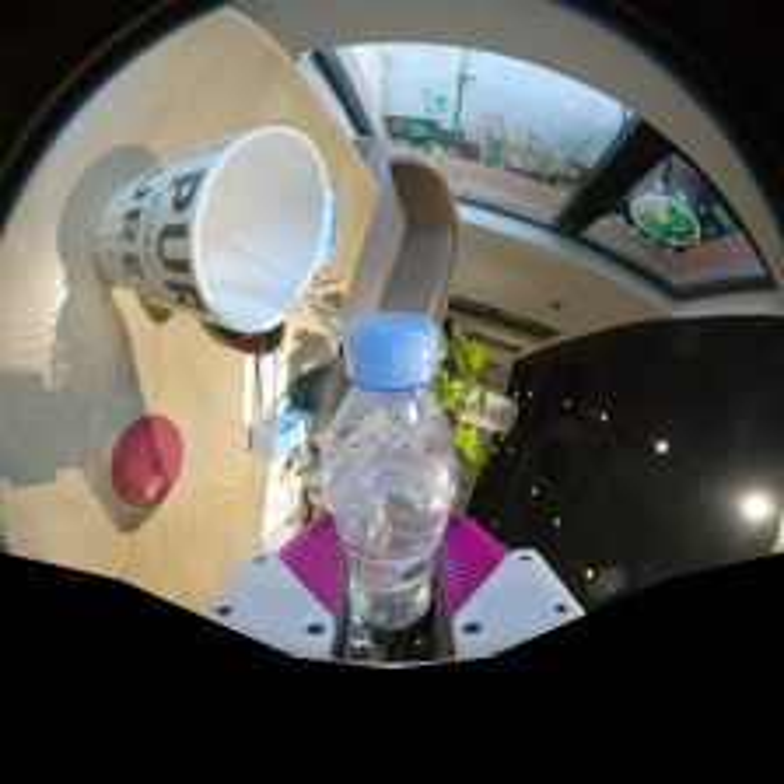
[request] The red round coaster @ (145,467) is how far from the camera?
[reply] 19.0 centimetres
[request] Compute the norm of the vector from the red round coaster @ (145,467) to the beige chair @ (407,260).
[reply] 142.2 centimetres
